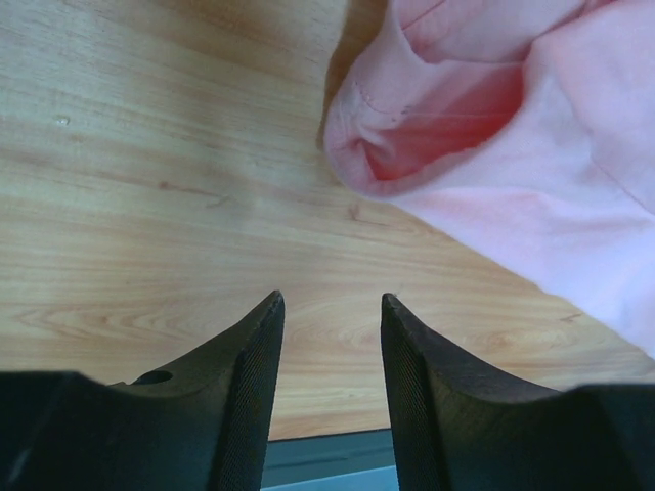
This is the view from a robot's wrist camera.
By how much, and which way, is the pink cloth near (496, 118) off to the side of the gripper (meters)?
0.064 m right to line up with the pink cloth near (496, 118).

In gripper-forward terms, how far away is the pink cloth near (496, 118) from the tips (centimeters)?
The pink cloth near (496, 118) is 5.8 cm ahead.

